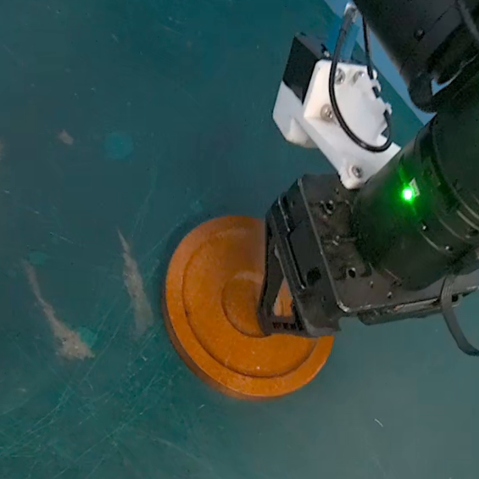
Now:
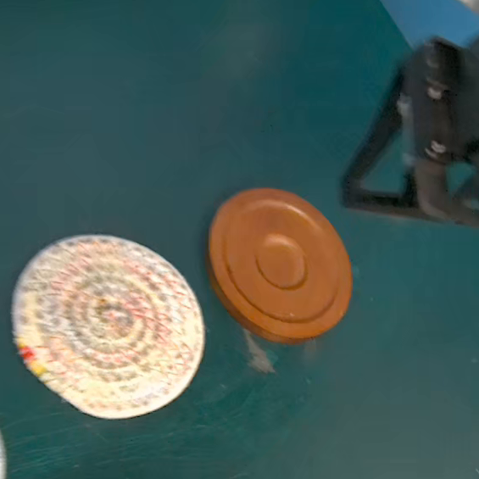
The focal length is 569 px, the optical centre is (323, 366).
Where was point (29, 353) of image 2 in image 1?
out of view
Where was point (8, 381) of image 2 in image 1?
out of view
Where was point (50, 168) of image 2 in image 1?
out of view
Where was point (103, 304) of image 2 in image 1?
out of view
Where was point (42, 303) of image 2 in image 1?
out of view
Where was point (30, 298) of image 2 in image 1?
out of view
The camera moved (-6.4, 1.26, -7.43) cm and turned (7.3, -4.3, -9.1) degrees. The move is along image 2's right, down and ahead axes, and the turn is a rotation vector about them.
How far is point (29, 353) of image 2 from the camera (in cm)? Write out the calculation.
Match in image 1: out of view, so can't triangulate
Estimated depth ≈ 30.4 cm
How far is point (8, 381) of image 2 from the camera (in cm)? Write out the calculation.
Match in image 1: out of view, so can't triangulate
Estimated depth ≈ 30.0 cm
